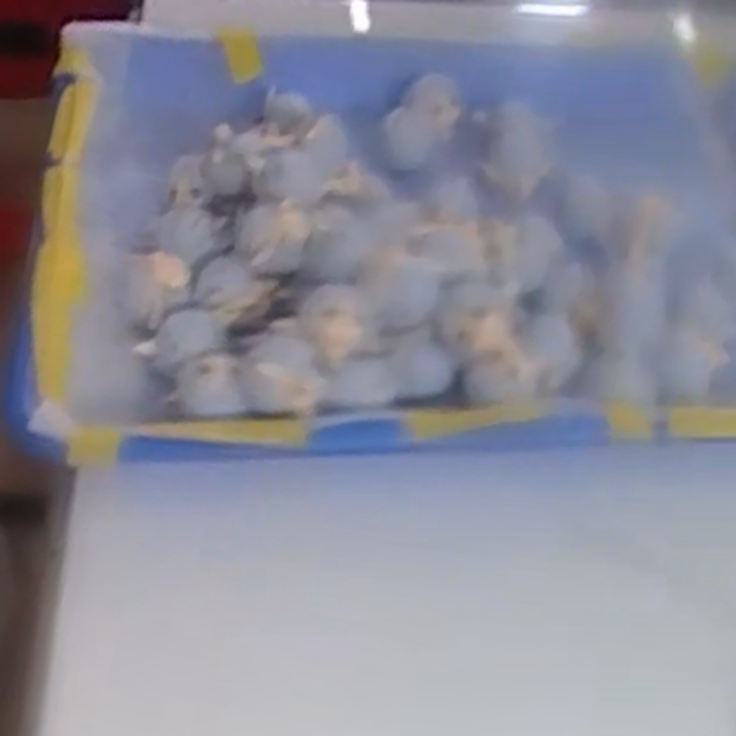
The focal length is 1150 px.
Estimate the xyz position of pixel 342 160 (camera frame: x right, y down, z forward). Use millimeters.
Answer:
(-10, -84, 467)

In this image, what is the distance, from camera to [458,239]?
1.378 feet

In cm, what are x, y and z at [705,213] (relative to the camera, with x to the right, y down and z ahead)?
(14.5, -6.6, 48.9)

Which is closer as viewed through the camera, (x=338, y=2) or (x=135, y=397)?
(x=135, y=397)

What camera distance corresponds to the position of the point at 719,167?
0.512 m

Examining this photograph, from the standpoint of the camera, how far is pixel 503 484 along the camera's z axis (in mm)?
401

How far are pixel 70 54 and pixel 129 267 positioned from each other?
0.118 meters

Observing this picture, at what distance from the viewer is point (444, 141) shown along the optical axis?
0.507m

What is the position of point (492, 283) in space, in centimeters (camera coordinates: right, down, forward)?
(4.4, -3.0, 40.3)

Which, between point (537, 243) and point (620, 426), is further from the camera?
point (537, 243)

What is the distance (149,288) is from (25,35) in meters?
1.195

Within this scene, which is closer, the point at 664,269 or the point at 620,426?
the point at 620,426

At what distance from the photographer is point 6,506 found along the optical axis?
1199 mm

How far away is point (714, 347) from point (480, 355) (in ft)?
0.304

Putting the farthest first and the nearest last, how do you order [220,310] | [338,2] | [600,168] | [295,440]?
[338,2]
[600,168]
[220,310]
[295,440]

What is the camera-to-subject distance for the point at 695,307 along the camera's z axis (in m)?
0.419

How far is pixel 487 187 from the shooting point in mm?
499

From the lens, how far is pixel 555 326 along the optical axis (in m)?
0.421

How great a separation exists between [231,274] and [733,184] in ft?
0.747

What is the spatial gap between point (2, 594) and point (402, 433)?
89.8cm

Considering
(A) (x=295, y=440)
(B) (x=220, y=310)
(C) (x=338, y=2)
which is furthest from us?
(C) (x=338, y=2)

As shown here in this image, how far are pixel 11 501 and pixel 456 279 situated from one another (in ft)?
2.943

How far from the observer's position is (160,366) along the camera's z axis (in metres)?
0.411
